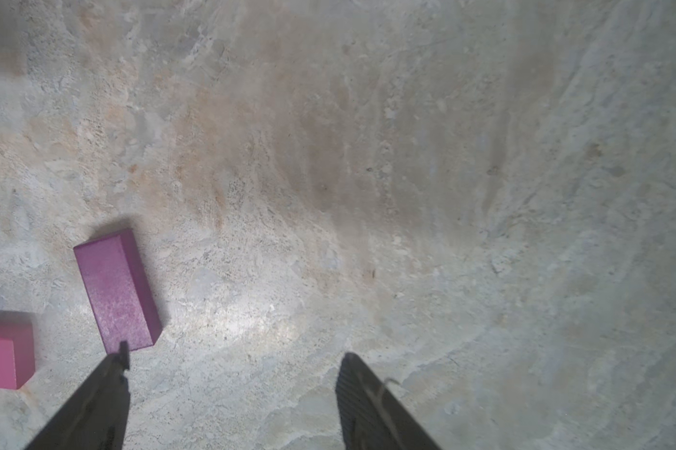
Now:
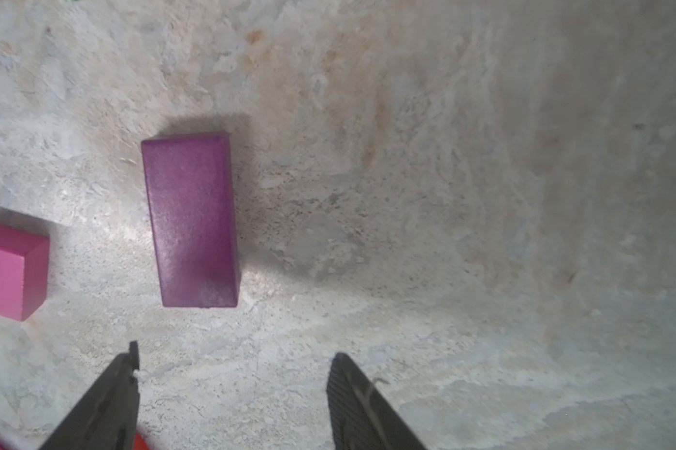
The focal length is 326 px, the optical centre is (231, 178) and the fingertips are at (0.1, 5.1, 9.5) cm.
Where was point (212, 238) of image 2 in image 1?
[129, 299]
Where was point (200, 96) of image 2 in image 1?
[109, 210]
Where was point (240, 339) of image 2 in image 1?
[173, 372]
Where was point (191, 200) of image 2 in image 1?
[110, 277]
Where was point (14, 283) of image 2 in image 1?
[9, 361]
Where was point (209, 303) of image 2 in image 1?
[136, 346]
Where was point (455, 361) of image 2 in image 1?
[323, 353]
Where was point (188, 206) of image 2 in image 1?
[109, 282]
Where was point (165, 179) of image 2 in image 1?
[91, 267]
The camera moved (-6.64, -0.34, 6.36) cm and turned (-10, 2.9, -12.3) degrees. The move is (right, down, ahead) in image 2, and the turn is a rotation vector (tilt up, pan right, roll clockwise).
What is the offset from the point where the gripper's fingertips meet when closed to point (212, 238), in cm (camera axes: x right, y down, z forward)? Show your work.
Match in image 1: (129, 299)
Lens distortion: small
With the camera's turn undone = (129, 299) rotated by (10, -2.9, 12.3) degrees = (98, 214)
Parallax in x = 98 - 212 = -114 px
Pixels from centre = 98 - 231 = -133 px
Depth = (focal length * move right - pixels from centre * move ahead) / parallax = (326 * (-6.64) - (-133) * 6.36) / (-114) = (-2164.64 - (-845.88)) / (-114) = -1318.76 / (-114) = 11.6 cm
Right of the camera = (x - centre x) * depth / focal length = (212 - 231) * 11.6 / 326 = -0.7 cm
Down from the camera = (y - centre y) * depth / focal length = (238 - 178) * 11.6 / 326 = 2.1 cm
From the fingertips = (right, down, depth) - fingertips = (-0.7, 2.1, 11.6) - (0.1, 5.1, 9.5) = (-0.8, -3.0, 2.1) cm
If I closed now, would that point be between the fingertips? no
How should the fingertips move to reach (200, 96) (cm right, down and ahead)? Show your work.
Match in image 1: (109, 210)
Lens distortion: small
With the camera's turn undone = (109, 210) rotated by (10, -2.9, 12.3) degrees = (91, 124)
Parallax in x = 91 - 200 = -109 px
Pixels from centre = 91 - 231 = -140 px
Depth = (focal length * move right - pixels from centre * move ahead) / parallax = (326 * (-6.64) - (-140) * 6.36) / (-109) = (-2164.64 - (-890.4)) / (-109) = -1274.24 / (-109) = 11.7 cm
Right of the camera: about -1.1 cm
Down from the camera: about -2.7 cm
From the fingertips = (right, down, depth) - fingertips = (-1.1, -2.7, 11.7) - (0.1, 5.1, 9.5) = (-1.2, -7.8, 2.2) cm
If I closed now, would that point be between the fingertips? no
